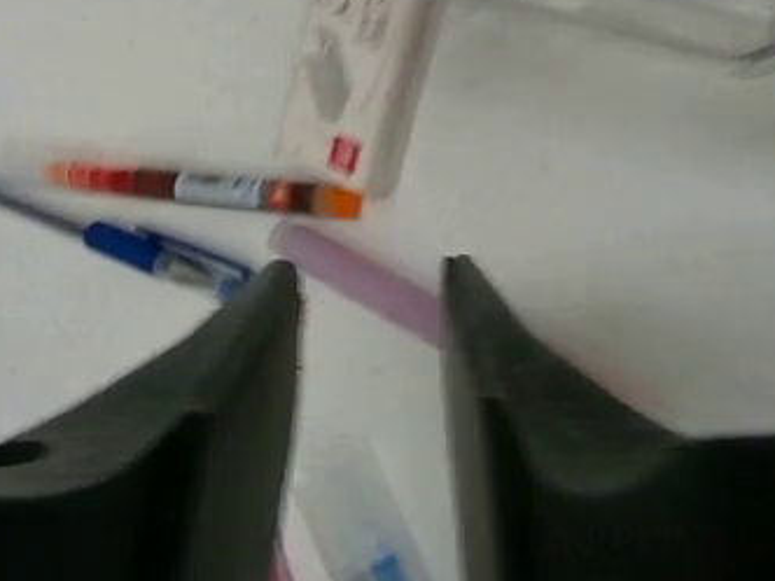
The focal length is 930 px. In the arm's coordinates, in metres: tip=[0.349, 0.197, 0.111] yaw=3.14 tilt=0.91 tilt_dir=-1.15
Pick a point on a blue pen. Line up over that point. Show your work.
Blue pen: at (173, 257)
Going straight down, the gripper lands at: (553, 214)
Offset right in the image ≈ -0.117 m
Offset up in the image ≈ -0.017 m
Image right, in the arm's axes = (cos(yaw), sin(yaw)) = (cos(3.14), sin(3.14)) = (-1.000, 0.002)
Image up, in the arm's axes = (-sin(yaw), cos(yaw)) = (-0.002, -1.000)
Move = offset right × image right + offset up × image up = -0.117 × (-1.000, 0.002) + (-0.017) × (-0.002, -1.000) = (0.117, 0.017) m
Target = tip + move = (0.349, 0.197) + (0.117, 0.017) = (0.466, 0.214) m
Distance to move = √(0.117² + 0.017²) = 0.118 m
Lined up already (within 0.02 m)? 0.118 ≥ 0.02, so no
